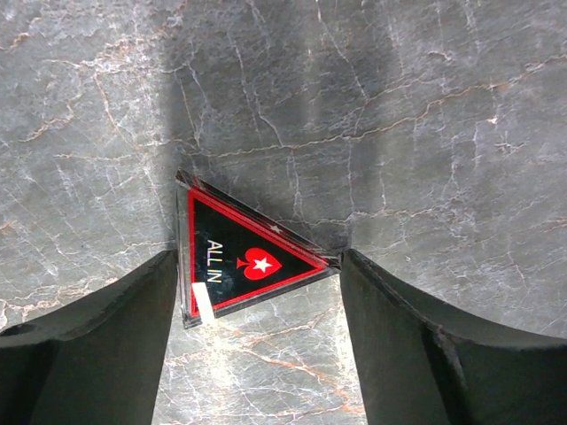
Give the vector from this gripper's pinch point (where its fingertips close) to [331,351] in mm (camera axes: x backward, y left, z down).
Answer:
(-33, -33, 49)

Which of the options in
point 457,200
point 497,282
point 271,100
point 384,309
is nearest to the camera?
point 384,309

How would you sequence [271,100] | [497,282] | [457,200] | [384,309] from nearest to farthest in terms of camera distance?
[384,309], [271,100], [457,200], [497,282]

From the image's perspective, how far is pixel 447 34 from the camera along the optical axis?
0.375 ft

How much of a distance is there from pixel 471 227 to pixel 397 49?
0.244 feet

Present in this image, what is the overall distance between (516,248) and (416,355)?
0.102 metres

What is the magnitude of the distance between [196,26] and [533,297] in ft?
0.561

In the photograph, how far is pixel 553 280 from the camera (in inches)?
6.48

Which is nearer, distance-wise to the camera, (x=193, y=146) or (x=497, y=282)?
(x=193, y=146)

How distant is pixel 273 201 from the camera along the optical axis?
0.140 meters

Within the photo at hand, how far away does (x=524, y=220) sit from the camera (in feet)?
0.488

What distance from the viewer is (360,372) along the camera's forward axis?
12.2cm

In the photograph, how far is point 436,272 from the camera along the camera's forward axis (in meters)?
0.160

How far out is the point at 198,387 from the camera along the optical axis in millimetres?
192

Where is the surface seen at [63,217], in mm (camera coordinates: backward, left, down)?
(-139, 83, 2)

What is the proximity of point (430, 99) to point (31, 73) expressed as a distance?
12.5 cm

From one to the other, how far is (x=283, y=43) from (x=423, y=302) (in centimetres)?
8.1

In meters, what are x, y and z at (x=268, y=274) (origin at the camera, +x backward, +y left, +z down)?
(-0.151, 0.006, 0.025)

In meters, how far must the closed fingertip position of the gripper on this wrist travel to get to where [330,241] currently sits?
0.029

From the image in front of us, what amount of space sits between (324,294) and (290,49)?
9.8 cm

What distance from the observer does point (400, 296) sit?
0.321ft

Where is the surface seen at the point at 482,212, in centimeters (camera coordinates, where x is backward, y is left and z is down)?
(-14.6, -7.4, 0.0)

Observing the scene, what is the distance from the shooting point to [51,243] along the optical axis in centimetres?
14.4

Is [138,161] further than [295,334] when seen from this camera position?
No

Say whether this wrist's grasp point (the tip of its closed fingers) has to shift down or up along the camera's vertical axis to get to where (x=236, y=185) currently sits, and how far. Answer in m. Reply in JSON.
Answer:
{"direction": "up", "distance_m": 0.027}

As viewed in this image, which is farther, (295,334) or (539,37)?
(295,334)

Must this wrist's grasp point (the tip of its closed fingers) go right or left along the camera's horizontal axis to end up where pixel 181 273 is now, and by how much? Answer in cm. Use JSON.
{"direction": "left", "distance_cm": 3.0}
